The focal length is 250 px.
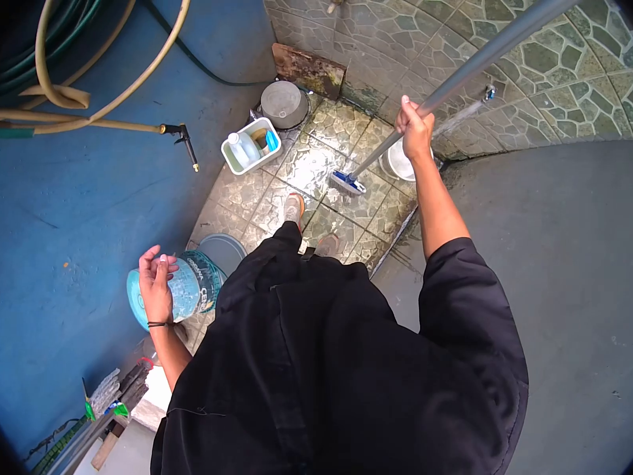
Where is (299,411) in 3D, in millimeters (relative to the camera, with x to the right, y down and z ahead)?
(-15, 140, 160)

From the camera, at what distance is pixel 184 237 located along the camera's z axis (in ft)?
4.46

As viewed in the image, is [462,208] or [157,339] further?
[462,208]

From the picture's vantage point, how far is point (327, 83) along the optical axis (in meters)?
1.06

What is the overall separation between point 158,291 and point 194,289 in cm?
68.4

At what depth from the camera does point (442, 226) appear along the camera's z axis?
36.5 centimetres

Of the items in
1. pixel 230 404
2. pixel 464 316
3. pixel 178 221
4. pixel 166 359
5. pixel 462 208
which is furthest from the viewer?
pixel 178 221

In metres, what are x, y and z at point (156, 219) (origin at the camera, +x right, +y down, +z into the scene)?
(-0.722, -0.086, 0.932)

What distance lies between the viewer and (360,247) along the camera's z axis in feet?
4.72

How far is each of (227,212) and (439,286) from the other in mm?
1297

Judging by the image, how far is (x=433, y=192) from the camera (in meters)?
0.38

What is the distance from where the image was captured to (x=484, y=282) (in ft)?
0.95

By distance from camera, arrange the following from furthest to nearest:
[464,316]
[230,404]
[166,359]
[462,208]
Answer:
[462,208] → [166,359] → [464,316] → [230,404]

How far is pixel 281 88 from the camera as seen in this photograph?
1047mm

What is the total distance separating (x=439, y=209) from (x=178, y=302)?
0.96 metres

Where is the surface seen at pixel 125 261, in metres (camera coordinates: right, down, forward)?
(-0.813, 0.094, 0.802)

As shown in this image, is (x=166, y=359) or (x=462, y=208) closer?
(x=166, y=359)

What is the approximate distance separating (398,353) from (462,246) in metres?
0.21

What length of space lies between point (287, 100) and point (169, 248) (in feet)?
3.35

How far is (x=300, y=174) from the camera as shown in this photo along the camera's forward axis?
4.420 ft

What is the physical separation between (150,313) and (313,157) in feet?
3.82

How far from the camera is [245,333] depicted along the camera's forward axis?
0.930 feet
